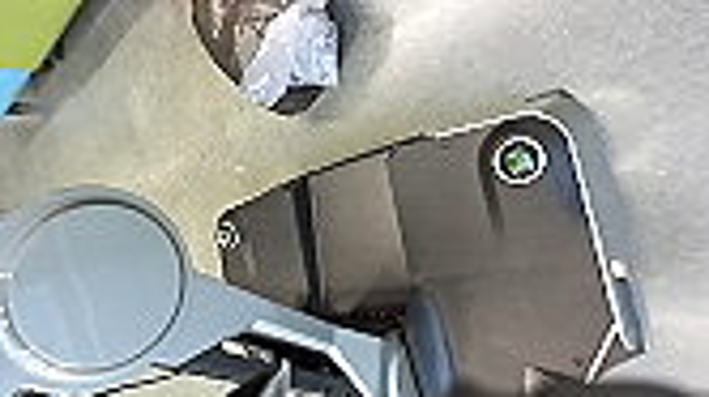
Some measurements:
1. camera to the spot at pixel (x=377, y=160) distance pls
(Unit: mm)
611 millimetres.
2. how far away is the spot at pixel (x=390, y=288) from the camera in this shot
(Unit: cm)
58.1 centimetres.
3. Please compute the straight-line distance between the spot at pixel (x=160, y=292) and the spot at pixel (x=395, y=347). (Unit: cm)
29.8 centimetres.
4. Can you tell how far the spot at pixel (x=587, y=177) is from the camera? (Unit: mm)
413 millimetres.
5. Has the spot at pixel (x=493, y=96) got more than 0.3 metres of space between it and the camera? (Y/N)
Y.
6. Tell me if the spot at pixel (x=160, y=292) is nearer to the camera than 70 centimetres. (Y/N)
Y.
